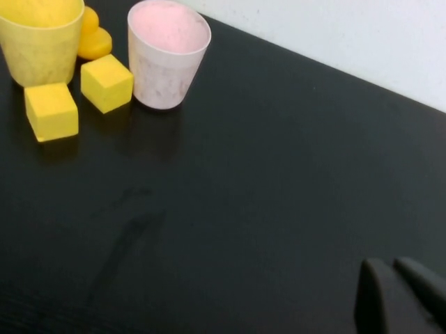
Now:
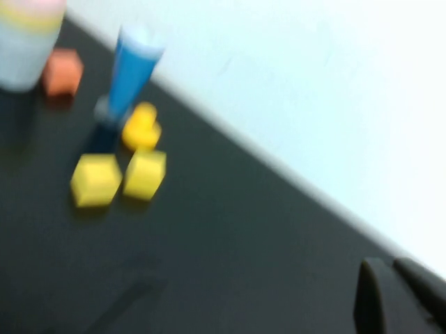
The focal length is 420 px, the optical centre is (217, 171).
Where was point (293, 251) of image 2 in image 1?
[301, 145]
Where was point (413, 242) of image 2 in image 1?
[430, 94]
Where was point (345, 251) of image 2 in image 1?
[358, 127]
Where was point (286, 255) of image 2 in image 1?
[294, 151]
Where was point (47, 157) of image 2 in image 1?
out of view
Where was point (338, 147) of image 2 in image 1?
[323, 12]
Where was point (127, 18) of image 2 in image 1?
out of view
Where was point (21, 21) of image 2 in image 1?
out of view
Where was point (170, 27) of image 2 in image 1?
out of view
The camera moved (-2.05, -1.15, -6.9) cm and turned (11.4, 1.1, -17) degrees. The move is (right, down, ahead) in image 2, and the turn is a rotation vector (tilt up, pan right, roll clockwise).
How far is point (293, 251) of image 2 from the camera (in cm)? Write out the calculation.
Same point in image 1: (301, 145)
Lens distortion: small
With the camera's turn undone = (301, 145) rotated by (-11.4, -1.1, 17) degrees = (285, 253)
Disparity in x = 285 - 293 = -8 px, too small to triangulate
Estimated depth: about 55.6 cm
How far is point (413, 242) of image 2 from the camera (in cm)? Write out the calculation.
Same point in image 1: (430, 94)
Lens distortion: small
With the camera's turn undone = (430, 94) rotated by (-11.4, -1.1, 17) degrees = (420, 241)
Disparity in x = 420 - 413 = 7 px, too small to triangulate
Estimated depth: about 70.3 cm
